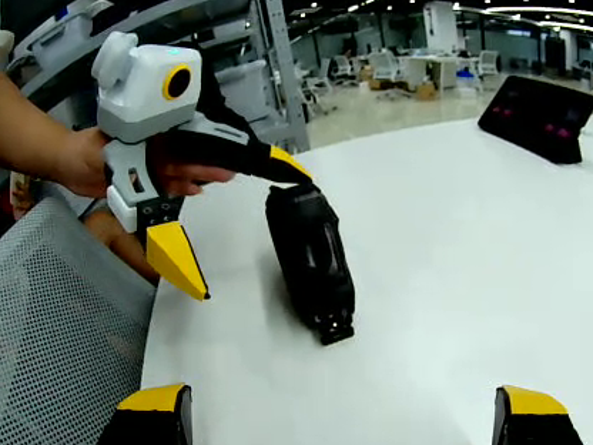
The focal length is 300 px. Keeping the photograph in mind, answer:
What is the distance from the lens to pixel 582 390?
0.10 metres

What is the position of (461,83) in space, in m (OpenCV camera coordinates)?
(2.340, -2.121, 3.643)

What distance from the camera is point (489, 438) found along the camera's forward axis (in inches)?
4.16

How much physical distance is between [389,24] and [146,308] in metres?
6.16

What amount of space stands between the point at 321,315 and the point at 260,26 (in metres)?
1.46

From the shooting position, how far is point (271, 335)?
209mm

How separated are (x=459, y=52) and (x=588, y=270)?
5.35 m

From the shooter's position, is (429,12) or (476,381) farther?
(429,12)

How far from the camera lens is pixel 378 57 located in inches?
155.18

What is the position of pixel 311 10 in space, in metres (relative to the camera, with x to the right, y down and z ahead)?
(0.111, -3.959, 4.638)

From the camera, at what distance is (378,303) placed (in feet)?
0.69

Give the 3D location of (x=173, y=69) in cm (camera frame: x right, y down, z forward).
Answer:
(-8.6, -10.2, 17.2)

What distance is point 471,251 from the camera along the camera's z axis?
229 millimetres

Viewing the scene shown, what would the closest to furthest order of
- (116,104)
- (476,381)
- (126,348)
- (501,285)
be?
(476,381)
(116,104)
(501,285)
(126,348)

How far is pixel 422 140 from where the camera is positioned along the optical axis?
46.6 centimetres

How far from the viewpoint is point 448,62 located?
3361mm

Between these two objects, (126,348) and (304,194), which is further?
(126,348)

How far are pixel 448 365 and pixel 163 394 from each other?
158 millimetres

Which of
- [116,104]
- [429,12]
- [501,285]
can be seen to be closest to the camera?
[116,104]

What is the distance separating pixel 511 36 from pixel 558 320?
6.26m

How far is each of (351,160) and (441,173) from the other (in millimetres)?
140

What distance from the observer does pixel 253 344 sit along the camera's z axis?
20.6 centimetres

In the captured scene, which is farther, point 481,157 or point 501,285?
point 481,157
